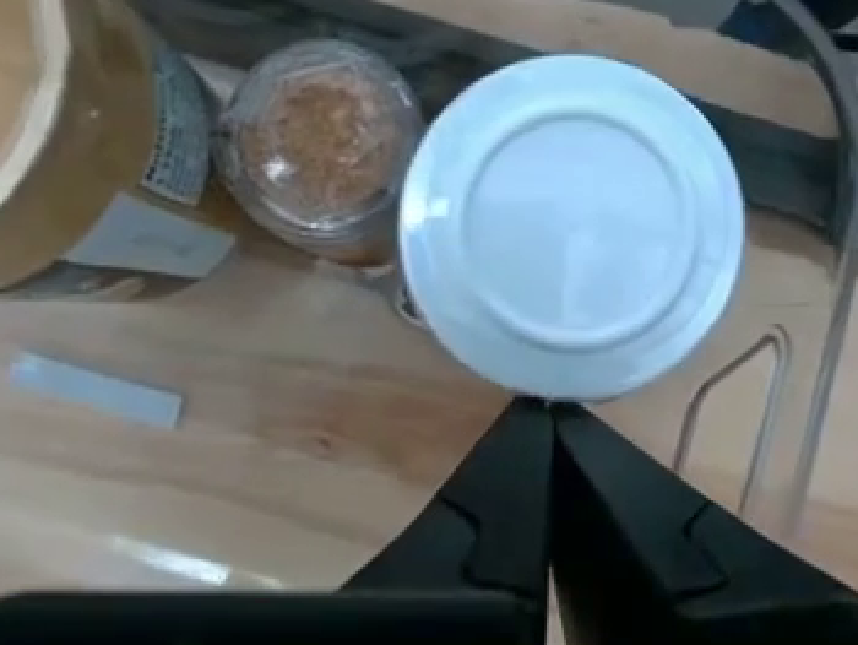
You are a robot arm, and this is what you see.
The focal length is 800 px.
Q: To make 'the white-lidded jar near <574, 221> is ___ the camera than the small spice jar near <324, 133>' false, which would you put in the blank, closer to or farther from?
1: closer to
2: farther from
A: 2: farther from
Q: To help someone find the white-lidded jar near <574, 221>, should I tell them to look left of the small spice jar near <324, 133> in the image?
1: yes
2: no
A: 2: no
Q: Suppose one were moved onto the camera's line of sight to the other, both keeping their distances. Which of the small spice jar near <324, 133> or the white-lidded jar near <574, 221> would be blocked?
1: the small spice jar
2: the white-lidded jar
A: 1: the small spice jar
Q: Which one, the white-lidded jar near <574, 221> or the small spice jar near <324, 133>, is not the rightmost of the two?
1: the white-lidded jar
2: the small spice jar
A: 2: the small spice jar
